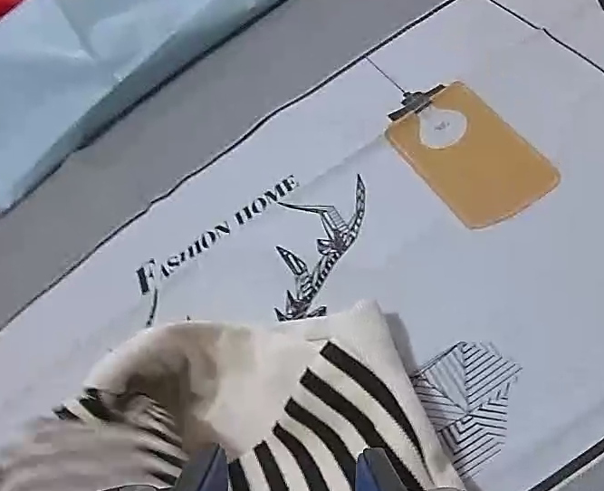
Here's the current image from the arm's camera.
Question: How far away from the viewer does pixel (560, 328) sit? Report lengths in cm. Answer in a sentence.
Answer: In camera coordinates, pixel (560, 328) has a depth of 28.4 centimetres.

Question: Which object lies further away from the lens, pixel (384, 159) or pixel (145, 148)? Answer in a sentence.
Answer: As for pixel (384, 159) and pixel (145, 148), the farther away is pixel (145, 148).

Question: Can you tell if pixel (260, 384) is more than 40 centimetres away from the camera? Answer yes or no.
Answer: no

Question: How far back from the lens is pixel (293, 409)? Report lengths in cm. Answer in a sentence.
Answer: The depth of pixel (293, 409) is 30.8 centimetres.

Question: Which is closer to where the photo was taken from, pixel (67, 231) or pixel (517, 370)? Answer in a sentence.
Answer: Between pixel (517, 370) and pixel (67, 231), the nearer to the camera turns out to be pixel (517, 370).

